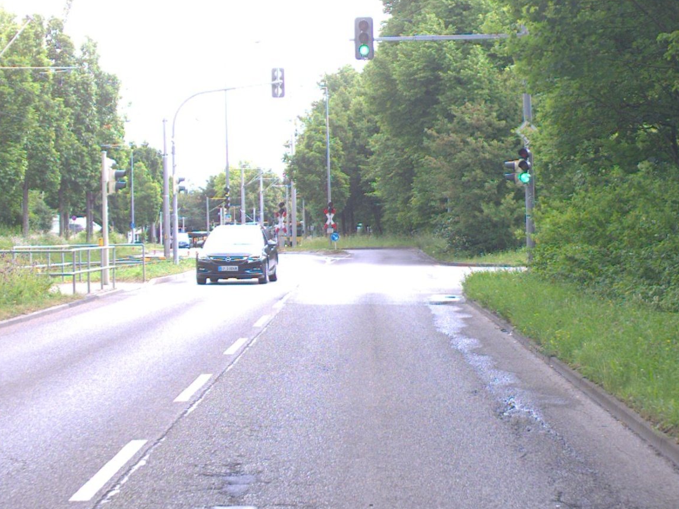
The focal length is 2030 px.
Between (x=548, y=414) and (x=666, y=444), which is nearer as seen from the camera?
(x=666, y=444)

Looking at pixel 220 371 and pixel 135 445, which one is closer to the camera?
pixel 135 445

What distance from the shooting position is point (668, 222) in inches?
1013

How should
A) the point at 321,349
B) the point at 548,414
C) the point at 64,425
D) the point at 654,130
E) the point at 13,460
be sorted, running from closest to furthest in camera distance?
1. the point at 13,460
2. the point at 64,425
3. the point at 548,414
4. the point at 321,349
5. the point at 654,130

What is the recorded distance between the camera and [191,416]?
16.0 metres

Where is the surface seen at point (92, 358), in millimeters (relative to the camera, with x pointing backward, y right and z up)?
(-22757, -2759, -1146)

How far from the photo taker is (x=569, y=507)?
11085 mm

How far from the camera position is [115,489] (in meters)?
11.8

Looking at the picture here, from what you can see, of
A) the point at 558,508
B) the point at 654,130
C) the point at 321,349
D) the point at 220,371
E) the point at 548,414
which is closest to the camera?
the point at 558,508

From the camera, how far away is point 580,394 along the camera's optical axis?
17991 millimetres

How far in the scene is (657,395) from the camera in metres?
15.2

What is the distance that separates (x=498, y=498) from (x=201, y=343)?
14167 millimetres

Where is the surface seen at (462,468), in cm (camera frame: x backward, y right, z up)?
(-1266, 77, -133)

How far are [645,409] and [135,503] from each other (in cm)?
537

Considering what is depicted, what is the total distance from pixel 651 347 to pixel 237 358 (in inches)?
235

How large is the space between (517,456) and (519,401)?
4.16 meters

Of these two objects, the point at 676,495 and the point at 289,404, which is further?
the point at 289,404

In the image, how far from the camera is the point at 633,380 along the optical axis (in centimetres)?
1654

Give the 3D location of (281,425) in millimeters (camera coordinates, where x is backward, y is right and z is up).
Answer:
(-15393, -436, -1282)

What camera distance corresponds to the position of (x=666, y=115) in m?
41.8

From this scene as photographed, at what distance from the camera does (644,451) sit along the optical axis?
44.8 ft

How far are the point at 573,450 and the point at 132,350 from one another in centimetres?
1099

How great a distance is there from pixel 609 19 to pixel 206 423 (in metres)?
16.3
